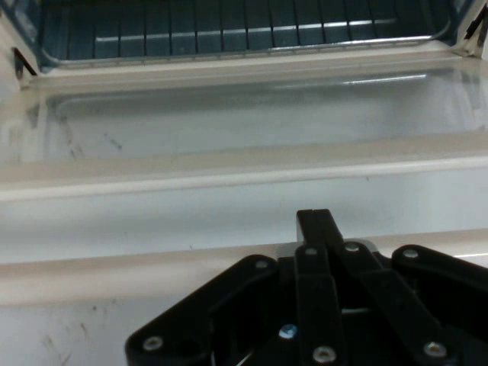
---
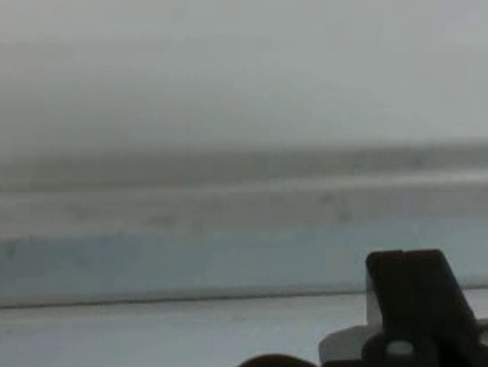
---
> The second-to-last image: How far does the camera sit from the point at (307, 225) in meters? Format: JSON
{"answer_m": 0.172}
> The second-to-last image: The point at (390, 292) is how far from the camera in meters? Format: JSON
{"answer_m": 0.114}
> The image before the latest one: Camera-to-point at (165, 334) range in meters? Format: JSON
{"answer_m": 0.108}
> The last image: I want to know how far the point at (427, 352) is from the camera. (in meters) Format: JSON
{"answer_m": 0.144}
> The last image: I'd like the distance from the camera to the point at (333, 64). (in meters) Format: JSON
{"answer_m": 0.176}
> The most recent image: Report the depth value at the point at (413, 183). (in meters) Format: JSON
{"answer_m": 0.181}
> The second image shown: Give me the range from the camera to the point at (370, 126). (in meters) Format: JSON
{"answer_m": 0.180}
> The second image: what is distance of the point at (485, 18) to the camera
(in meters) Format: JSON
{"answer_m": 0.172}
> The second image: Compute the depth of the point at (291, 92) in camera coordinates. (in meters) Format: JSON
{"answer_m": 0.178}
